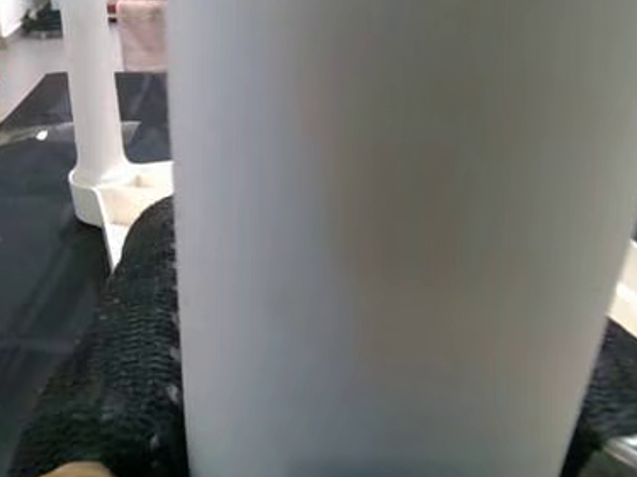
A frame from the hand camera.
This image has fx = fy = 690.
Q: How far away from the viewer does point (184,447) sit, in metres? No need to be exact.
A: Close to 0.06 metres.
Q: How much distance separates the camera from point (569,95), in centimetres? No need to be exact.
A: 5 centimetres or so.
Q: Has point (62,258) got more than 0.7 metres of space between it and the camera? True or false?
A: false
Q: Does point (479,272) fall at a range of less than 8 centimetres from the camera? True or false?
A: true
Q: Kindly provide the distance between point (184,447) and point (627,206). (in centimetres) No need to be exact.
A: roughly 4 centimetres
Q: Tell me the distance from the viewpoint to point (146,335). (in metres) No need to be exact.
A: 0.06 metres or so.
